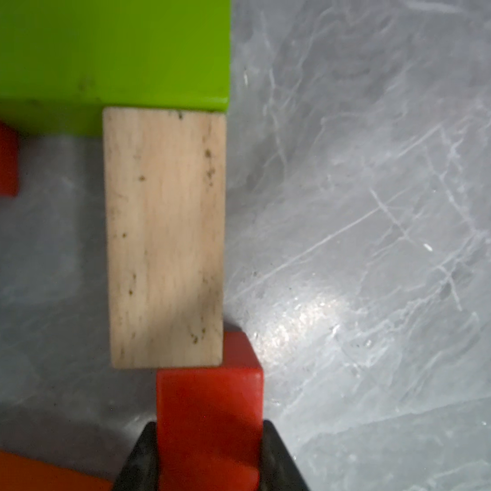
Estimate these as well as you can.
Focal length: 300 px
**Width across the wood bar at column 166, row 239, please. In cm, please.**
approximately 2.9cm

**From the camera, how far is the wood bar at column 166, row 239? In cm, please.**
approximately 7.3cm

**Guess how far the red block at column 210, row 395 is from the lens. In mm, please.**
approximately 79mm

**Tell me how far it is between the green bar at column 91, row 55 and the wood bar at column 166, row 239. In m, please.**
approximately 0.041m

